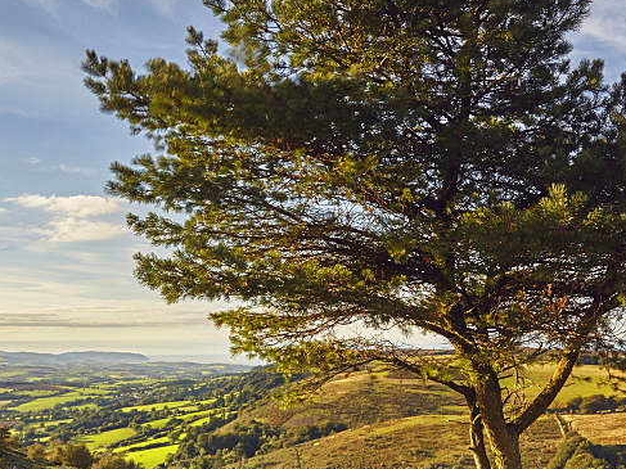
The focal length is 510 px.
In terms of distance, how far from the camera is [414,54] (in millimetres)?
9023

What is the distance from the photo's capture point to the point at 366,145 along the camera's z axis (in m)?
8.13

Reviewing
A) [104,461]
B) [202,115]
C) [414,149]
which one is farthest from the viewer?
[104,461]

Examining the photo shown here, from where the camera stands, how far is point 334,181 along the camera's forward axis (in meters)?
8.09

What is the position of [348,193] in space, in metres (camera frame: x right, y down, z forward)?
(0.59, -0.70, 8.56)

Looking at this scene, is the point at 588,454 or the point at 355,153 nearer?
the point at 355,153

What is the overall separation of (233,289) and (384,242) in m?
2.52

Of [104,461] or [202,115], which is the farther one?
[104,461]

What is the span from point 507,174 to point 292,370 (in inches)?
195

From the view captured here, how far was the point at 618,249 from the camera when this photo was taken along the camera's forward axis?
7128 mm

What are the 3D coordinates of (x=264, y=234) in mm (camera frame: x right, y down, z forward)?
(-844, -13, 8809)

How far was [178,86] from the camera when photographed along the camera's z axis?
279 inches

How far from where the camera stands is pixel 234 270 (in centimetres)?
809

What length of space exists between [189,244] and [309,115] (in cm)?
278

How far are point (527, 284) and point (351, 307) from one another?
9.51 feet

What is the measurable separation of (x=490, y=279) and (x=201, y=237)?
4584 millimetres

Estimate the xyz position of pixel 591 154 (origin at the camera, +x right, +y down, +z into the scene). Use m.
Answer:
(3.94, -1.14, 7.28)

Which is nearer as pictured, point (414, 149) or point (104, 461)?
point (414, 149)

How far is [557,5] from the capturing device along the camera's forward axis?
8.88 metres

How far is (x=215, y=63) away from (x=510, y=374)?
23.3ft

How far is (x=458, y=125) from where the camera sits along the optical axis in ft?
26.3

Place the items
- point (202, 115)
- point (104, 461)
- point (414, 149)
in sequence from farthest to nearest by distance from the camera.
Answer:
1. point (104, 461)
2. point (414, 149)
3. point (202, 115)

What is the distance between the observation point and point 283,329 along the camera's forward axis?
8.89 metres
